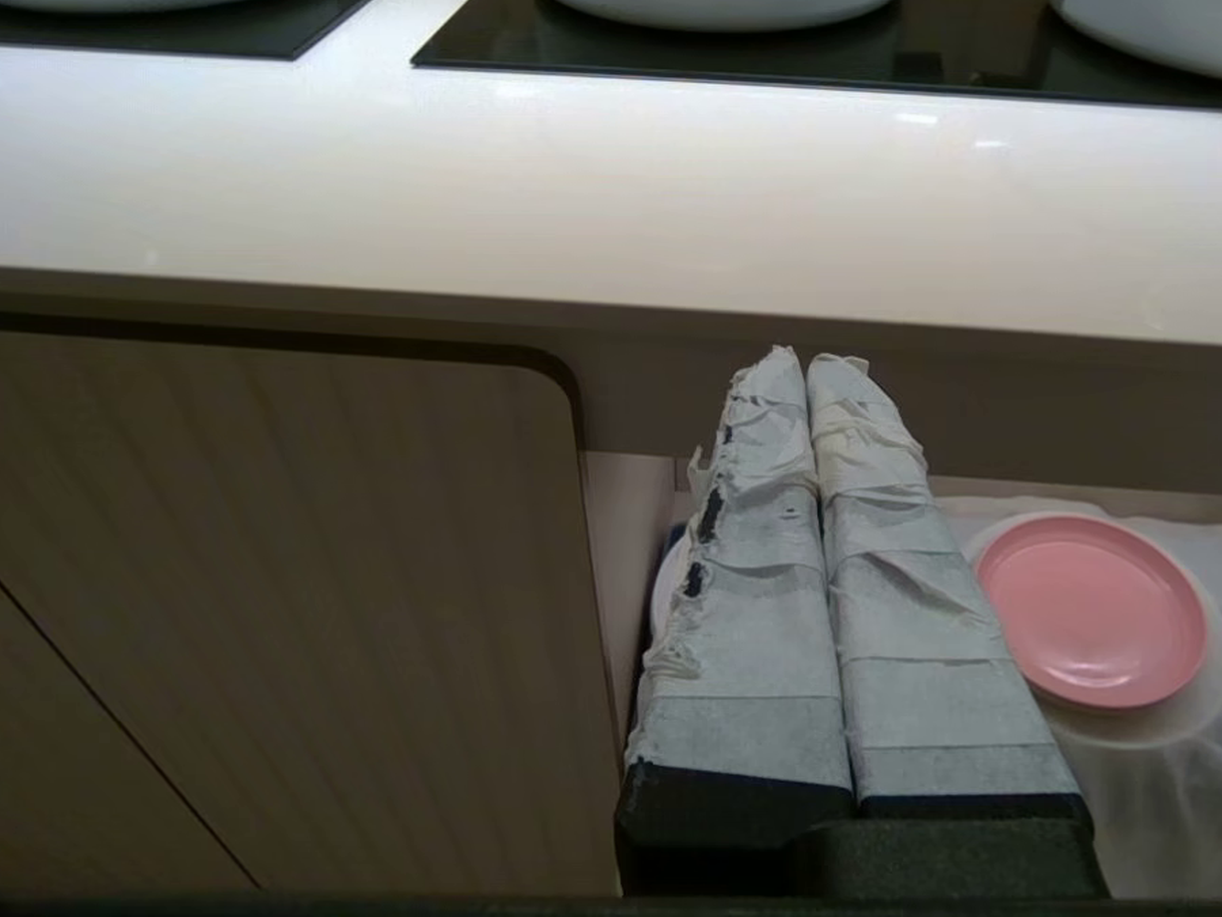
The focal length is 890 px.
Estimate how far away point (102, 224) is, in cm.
45.8
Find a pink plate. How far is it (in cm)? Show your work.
Location: (1093, 595)
Endpoints: (1058, 515), (1139, 707)
Apparent size = √((1139 - 1058)² + (707 - 515)²) = 208 px
Real size ≈ 19.4 cm
Depth = focal length × real size / apparent size = 890 × 19.4 / 208 = 83.0 cm
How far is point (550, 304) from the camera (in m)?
0.422
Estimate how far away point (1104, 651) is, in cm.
77.8
